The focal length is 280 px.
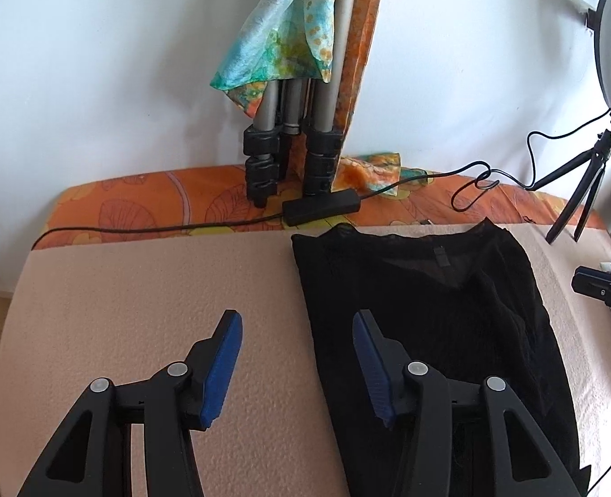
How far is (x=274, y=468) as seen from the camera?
120 millimetres

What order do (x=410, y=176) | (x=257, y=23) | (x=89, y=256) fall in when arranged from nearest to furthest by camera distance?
(x=257, y=23)
(x=89, y=256)
(x=410, y=176)

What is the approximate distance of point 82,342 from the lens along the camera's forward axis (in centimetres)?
14.4

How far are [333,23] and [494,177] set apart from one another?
345mm

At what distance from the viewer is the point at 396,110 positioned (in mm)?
248

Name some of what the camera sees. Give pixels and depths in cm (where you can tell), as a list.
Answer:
- colourful scarf (284,32): 12.2 cm
- folded tripod (294,126): 19.6 cm
- pink fleece blanket (146,306): 17.3 cm
- black garment (437,323): 17.9 cm
- small stand (589,189)

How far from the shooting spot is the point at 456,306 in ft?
0.616

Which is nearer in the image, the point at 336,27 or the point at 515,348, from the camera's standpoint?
the point at 336,27

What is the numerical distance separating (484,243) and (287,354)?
0.223 meters

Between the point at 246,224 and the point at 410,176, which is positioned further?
the point at 410,176

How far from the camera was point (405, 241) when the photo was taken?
232mm

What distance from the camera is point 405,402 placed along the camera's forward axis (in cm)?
6.5

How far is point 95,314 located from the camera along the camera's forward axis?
0.159 m

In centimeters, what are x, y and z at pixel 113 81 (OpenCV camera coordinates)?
(-17.4, -15.2, 16.9)

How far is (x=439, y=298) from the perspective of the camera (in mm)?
192

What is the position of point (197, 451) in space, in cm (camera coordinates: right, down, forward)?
(-6.2, 12.0, 12.0)

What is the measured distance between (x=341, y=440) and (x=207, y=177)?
0.260m

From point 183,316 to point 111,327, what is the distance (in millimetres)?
59
